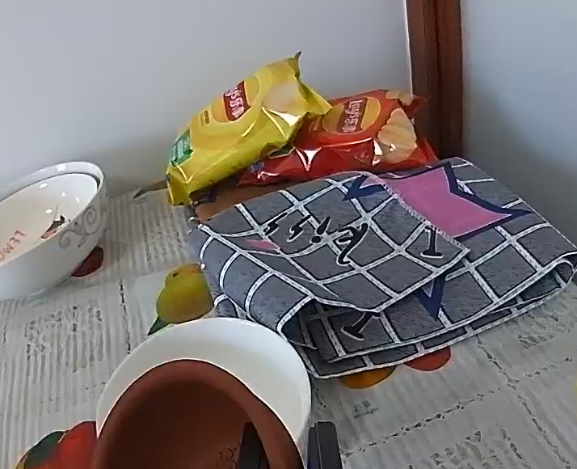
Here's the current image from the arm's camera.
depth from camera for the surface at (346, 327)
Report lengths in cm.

33.3 centimeters from the camera.

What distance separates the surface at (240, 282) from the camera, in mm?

It's 330 millimeters away.

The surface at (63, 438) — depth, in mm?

It's about 311 millimeters away.

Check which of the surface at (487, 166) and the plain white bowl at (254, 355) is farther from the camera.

The surface at (487, 166) is the farther one.

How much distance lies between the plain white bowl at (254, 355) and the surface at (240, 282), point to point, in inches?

Straight line: 2.3 inches.

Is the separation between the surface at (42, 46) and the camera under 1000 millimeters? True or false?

true

